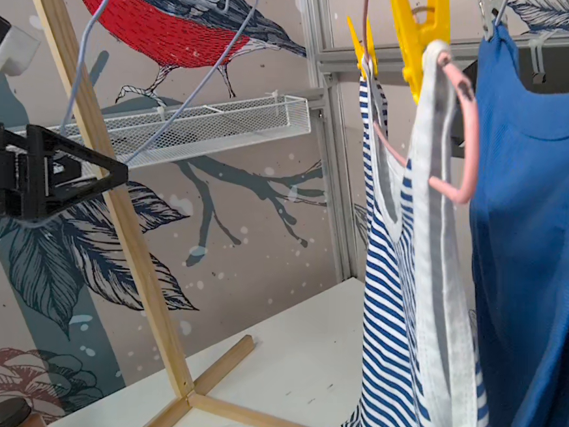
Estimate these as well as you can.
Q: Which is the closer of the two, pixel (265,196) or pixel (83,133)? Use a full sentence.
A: Of pixel (265,196) and pixel (83,133), nearest the camera position is pixel (83,133).
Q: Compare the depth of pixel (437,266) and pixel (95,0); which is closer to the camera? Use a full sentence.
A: Pixel (437,266) and pixel (95,0) differ in depth, and the closer of them is pixel (437,266).
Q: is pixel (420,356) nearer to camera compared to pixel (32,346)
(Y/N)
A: Y.
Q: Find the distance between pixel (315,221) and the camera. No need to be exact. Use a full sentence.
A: The camera sees pixel (315,221) at a depth of 94cm.
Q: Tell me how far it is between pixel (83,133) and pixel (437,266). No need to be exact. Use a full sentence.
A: Between pixel (83,133) and pixel (437,266), the distance is 47cm.
